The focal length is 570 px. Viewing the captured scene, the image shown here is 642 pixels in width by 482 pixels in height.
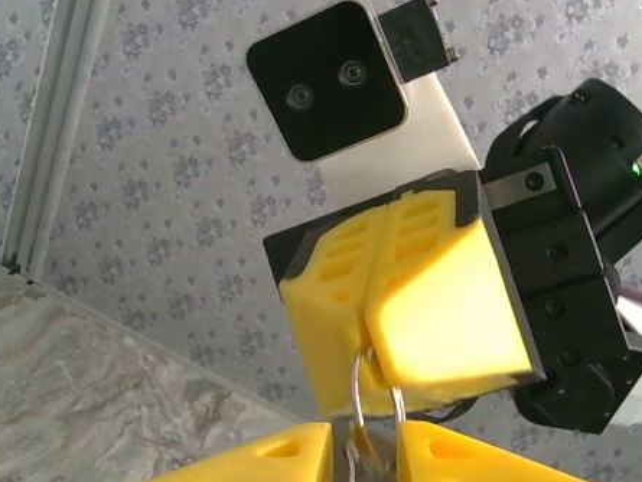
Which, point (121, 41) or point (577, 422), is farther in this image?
point (121, 41)

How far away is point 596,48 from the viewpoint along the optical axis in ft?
1.959

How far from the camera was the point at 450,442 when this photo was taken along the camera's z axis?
0.265 feet

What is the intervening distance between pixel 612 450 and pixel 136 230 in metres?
0.729

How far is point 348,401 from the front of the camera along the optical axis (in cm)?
11.2

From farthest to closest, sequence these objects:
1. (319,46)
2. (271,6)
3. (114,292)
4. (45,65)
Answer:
(114,292) → (45,65) → (271,6) → (319,46)

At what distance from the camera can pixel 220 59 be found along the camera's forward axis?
707mm

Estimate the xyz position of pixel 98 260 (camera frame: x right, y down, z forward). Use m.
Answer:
(-0.325, 0.029, 0.851)

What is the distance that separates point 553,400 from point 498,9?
0.491 metres

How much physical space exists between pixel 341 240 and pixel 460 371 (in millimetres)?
53

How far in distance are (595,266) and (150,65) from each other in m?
0.679

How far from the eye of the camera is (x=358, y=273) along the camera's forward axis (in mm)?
123

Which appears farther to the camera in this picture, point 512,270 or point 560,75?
point 560,75

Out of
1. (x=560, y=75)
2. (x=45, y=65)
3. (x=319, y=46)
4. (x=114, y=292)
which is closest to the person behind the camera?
(x=319, y=46)

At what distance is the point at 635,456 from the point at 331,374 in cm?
80.1

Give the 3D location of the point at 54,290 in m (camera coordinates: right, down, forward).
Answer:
(-0.394, 0.074, 0.860)

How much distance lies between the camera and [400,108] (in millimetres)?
176

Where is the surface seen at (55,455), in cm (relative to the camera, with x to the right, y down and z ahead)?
(-27.1, 22.0, 59.3)

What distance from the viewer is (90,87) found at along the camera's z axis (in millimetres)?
760

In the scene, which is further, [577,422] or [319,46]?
[577,422]

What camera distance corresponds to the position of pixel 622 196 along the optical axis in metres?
0.229

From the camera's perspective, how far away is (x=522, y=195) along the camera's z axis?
0.582 ft

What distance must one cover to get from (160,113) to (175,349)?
35.4 cm
